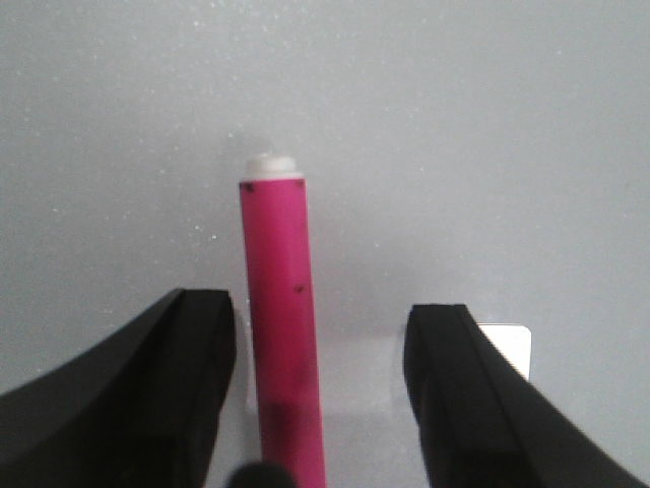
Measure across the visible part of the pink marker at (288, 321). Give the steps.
True size ≈ 1.5 cm
Edge pixels: (251, 324), (314, 320)
Size in the image = √((314 - 251)² + (324 - 320)²) = 63 px
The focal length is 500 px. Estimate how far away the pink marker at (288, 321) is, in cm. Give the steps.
Distance from the camera = focal length × true size / size in the image = 500 × 1.5 / 63 = 11.9 cm
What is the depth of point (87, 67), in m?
0.121
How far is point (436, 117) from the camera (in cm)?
13.0
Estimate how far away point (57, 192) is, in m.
0.122
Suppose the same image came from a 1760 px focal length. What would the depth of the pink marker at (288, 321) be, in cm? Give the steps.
Distance from the camera = focal length × true size / size in the image = 1760 × 1.5 / 63 = 41.9 cm
